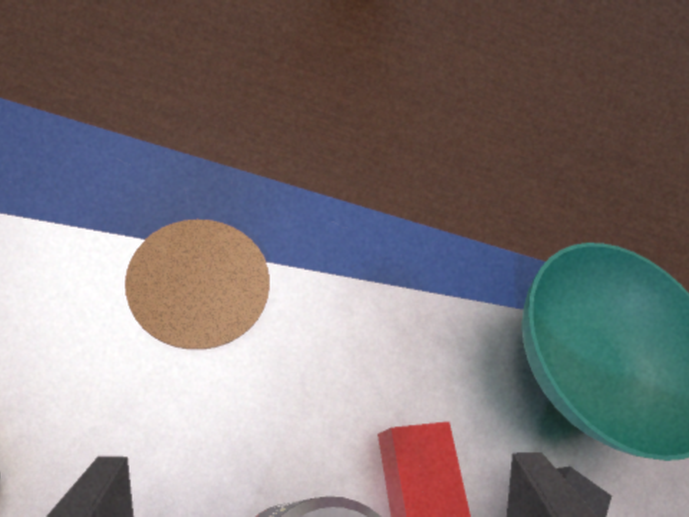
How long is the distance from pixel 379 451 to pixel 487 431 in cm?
8.2

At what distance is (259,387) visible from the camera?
1.082 ft

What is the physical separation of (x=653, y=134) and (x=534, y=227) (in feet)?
2.244

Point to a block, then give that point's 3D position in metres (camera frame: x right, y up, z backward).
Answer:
(422,471), at (0.047, -0.130, -0.305)

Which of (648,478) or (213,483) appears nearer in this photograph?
(213,483)

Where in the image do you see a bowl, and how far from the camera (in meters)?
(626, 354), 0.411 meters

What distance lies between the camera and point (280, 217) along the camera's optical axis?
1.297ft

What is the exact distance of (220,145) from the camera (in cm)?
122.4

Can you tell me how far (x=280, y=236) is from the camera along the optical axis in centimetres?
38.8

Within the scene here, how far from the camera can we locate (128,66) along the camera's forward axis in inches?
49.83

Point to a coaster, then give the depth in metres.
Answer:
(197, 285), 0.347 metres

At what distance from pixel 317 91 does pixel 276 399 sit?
120.3cm

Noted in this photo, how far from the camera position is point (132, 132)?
1.178m

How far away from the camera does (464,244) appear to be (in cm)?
42.9

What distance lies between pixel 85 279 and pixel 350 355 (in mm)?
191

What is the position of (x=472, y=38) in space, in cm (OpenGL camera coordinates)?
(42.9, 73.8, -168.0)

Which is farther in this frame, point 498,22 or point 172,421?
point 498,22

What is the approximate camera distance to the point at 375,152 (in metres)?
1.340

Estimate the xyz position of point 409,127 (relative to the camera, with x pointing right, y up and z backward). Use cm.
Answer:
(18.4, 37.2, -141.6)
